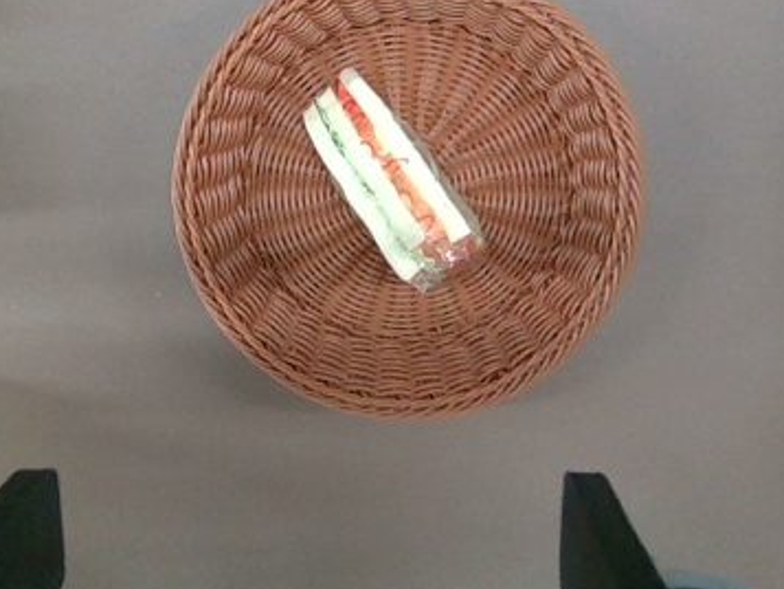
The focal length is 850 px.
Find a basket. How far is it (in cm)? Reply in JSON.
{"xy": [514, 102], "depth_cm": 56.2}
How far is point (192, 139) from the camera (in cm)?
52.7
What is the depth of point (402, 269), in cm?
46.3
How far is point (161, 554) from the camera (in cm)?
63.7
